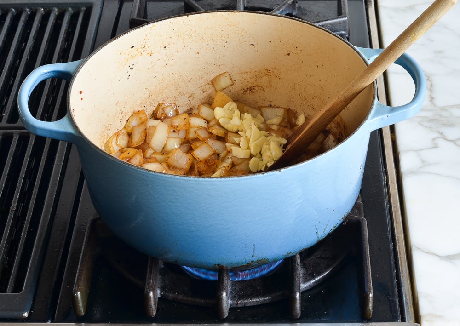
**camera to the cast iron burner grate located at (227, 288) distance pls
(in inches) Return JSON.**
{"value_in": 24.6}

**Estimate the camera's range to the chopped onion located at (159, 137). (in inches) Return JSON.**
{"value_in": 30.2}

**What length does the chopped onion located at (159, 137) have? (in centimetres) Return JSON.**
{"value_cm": 2.9}

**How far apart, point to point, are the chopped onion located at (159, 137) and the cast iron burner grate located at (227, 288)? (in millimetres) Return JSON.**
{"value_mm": 203}

